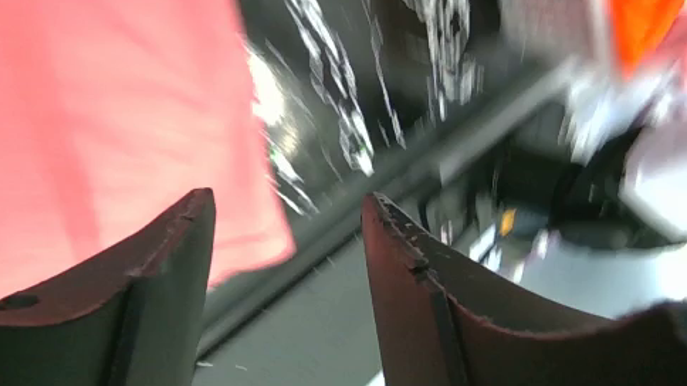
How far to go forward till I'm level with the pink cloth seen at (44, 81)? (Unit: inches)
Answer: about 4 inches
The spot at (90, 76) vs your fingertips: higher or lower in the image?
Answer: higher
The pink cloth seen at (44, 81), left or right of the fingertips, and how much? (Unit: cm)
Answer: 12 centimetres to the left
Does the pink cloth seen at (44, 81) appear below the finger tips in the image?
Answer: no
